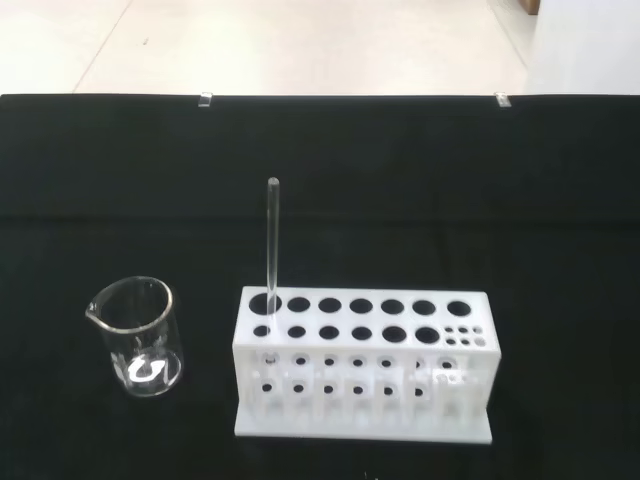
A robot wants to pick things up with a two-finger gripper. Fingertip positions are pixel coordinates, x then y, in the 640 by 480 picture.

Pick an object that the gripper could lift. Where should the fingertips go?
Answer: [[84, 341], [184, 310]]

